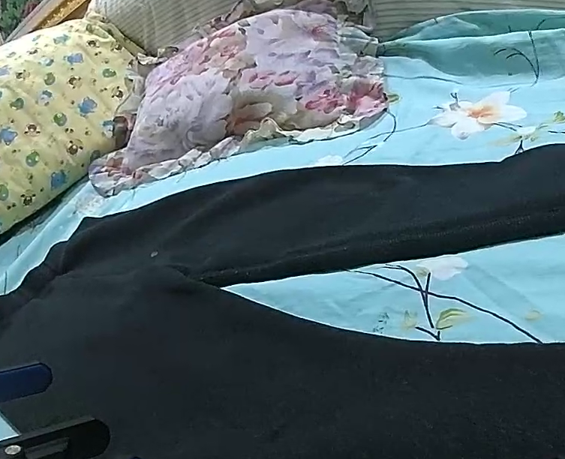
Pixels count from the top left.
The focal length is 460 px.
In this picture, how far from the camera is pixel (277, 122), in cm? Tell me briefly. -> Roughly 58.5 cm from the viewpoint.
what is distance of pixel (366, 333) to the camera
Answer in cm. Tell me briefly. -> 21.5 cm from the camera.
Please tell me the depth of pixel (375, 75) as seen from the camera. Answer in cm. Answer in a sentence. -> Pixel (375, 75) sits about 58.8 cm away.
Tell me whether pixel (509, 448) is closer to the camera than pixel (109, 147). Write 1 for yes and 0 for no. -> 1
Any idea how far pixel (366, 333) is from pixel (523, 102), in cm? Tell me briefly. -> Around 36.4 cm, point to point.
How far away does pixel (6, 319) sit from the point where this was shot, in cm? Tell me briefly. -> 42.8 cm, roughly.
In this picture, how far from the camera is pixel (523, 102), in cm? Tell me briefly. -> 43.8 cm.
